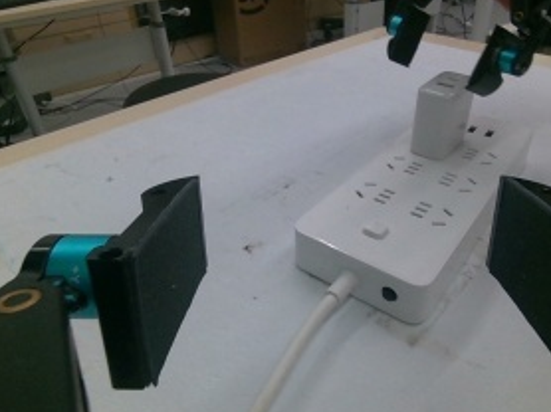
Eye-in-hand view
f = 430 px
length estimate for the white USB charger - 6.4 cm
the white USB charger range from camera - 29.2 cm
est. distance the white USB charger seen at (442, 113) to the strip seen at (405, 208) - 7.6 cm
